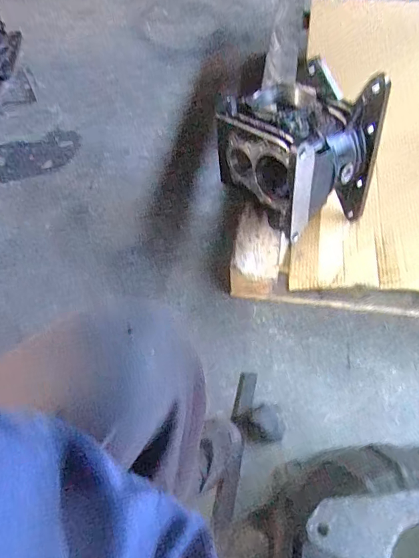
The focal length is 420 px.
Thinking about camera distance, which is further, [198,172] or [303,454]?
[198,172]

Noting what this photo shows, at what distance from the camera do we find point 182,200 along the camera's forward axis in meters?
1.058

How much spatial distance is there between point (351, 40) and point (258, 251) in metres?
0.647

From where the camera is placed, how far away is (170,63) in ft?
5.286

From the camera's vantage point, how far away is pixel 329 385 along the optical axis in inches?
29.82

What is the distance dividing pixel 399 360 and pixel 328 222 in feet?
0.974

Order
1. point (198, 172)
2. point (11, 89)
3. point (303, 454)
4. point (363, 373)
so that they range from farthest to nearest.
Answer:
1. point (11, 89)
2. point (198, 172)
3. point (363, 373)
4. point (303, 454)

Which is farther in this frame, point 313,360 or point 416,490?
point 313,360

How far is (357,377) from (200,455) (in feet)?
1.068

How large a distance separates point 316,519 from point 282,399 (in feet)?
0.890

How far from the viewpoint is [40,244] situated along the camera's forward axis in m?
0.998

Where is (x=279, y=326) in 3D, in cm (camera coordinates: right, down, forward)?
(14.1, 9.5, 83.0)

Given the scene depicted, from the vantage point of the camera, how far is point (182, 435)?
0.689m

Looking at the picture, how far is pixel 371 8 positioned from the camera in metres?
1.024

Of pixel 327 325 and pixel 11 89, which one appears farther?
pixel 11 89

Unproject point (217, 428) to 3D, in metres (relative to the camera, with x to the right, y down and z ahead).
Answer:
(0.014, 0.251, 0.691)

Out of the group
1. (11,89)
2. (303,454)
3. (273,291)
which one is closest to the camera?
(303,454)

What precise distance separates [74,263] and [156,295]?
8.40 inches

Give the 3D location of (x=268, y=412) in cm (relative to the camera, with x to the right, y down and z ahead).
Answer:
(10.3, 23.4, 72.3)

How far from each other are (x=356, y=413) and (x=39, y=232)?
81.1cm

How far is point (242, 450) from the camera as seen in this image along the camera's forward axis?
0.681 meters

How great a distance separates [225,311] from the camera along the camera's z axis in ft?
2.827

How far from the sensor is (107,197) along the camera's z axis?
111.5 centimetres
